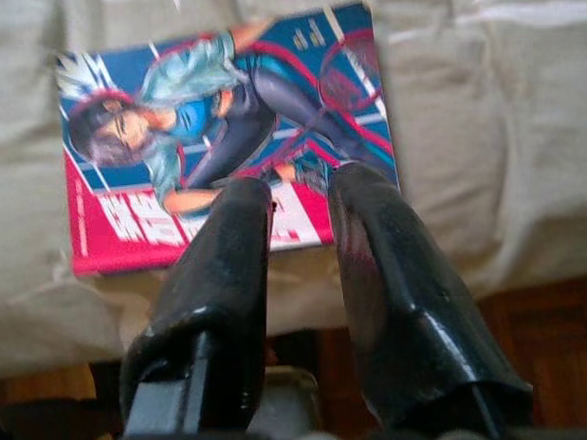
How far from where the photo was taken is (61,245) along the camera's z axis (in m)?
0.24

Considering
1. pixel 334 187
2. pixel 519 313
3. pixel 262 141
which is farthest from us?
pixel 519 313

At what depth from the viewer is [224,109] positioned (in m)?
0.23

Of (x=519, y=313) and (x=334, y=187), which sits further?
(x=519, y=313)

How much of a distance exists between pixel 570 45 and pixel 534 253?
132 millimetres

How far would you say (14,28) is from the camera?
248 mm

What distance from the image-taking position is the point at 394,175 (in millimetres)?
229

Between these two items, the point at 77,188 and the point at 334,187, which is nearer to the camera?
the point at 334,187

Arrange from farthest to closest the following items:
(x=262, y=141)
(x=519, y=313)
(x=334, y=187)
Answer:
(x=519, y=313)
(x=262, y=141)
(x=334, y=187)

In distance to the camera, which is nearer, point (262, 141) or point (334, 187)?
point (334, 187)

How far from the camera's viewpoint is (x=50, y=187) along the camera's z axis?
0.24 m

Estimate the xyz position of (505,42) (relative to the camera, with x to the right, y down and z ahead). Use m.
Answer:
(0.135, -0.113, 0.239)

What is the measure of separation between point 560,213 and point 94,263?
298 millimetres

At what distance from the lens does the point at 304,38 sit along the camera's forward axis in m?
0.24

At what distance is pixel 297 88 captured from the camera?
0.763 feet

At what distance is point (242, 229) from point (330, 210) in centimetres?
4.5

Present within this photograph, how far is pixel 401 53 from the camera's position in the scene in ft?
0.78

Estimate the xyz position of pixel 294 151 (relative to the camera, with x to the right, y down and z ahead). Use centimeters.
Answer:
(0.0, -4.2, 23.1)

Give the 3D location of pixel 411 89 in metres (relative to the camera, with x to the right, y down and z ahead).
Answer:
(0.073, -0.082, 0.235)

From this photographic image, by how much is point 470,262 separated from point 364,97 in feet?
0.41

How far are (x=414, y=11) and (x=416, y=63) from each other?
3.6cm

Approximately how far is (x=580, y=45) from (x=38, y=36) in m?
0.35

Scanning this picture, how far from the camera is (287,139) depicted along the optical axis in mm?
231
